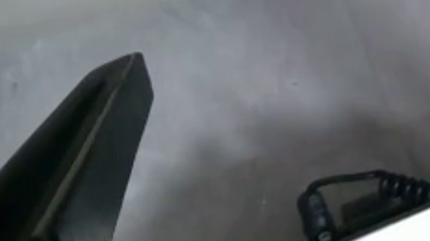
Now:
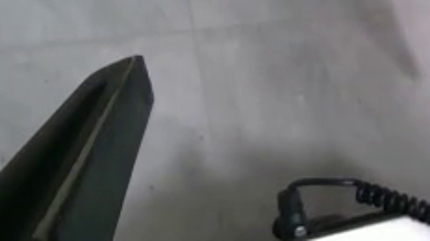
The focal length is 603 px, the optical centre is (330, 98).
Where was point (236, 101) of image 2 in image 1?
out of view
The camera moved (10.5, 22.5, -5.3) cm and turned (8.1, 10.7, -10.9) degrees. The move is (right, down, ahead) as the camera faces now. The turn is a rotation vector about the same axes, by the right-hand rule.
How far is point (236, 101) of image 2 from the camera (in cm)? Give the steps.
Match in image 1: out of view, so can't triangulate
Depth ≈ 77.6 cm
